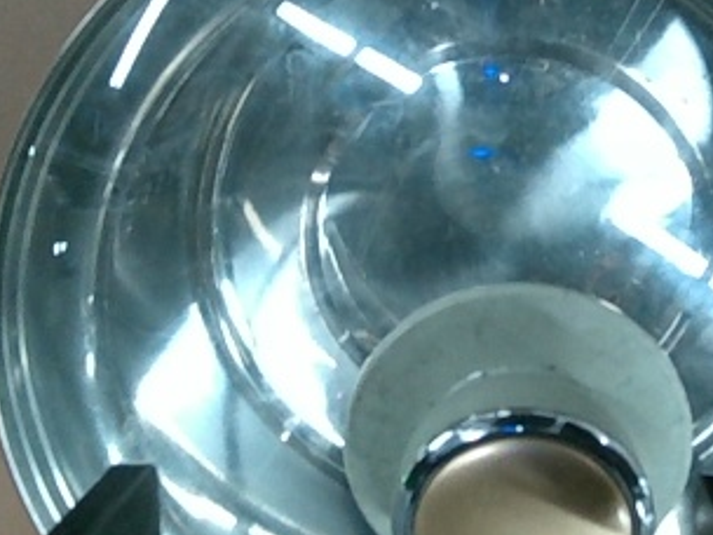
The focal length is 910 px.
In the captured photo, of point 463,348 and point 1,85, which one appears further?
point 1,85

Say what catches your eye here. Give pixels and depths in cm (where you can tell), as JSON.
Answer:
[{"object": "knob", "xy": [524, 505], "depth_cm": 14.9}, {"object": "glass lid", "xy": [514, 275]}]

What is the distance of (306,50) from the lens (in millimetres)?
227

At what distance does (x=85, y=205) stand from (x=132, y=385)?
0.171 feet

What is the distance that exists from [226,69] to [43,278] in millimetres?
64

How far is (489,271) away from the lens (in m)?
0.270

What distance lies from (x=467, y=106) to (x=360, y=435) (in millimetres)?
109

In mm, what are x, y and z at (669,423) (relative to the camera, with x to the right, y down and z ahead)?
(59, 29, 167)

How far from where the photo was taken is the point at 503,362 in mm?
159

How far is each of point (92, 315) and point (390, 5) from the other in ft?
0.346

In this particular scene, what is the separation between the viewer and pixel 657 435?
0.164 m

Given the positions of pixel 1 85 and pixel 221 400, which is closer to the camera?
pixel 221 400

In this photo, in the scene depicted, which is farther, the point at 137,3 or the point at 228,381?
the point at 228,381

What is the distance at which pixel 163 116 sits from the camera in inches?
8.55

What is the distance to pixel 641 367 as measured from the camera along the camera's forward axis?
0.541 ft

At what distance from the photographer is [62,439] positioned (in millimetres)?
233

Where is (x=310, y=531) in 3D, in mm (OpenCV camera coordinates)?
(-11, 69, 253)

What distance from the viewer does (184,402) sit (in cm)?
25.5
